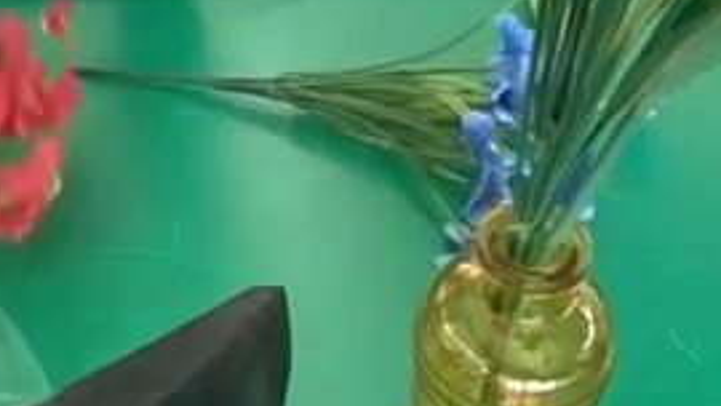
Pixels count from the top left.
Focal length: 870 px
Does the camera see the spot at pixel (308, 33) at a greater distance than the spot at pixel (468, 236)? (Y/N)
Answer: Y
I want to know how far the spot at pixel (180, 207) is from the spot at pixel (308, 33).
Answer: Approx. 6.4in
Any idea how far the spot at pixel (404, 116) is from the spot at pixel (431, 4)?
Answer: Approx. 6.0in
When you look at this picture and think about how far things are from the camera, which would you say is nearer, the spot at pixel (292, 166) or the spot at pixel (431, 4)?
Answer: The spot at pixel (292, 166)
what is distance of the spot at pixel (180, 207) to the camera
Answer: Approx. 16.9in
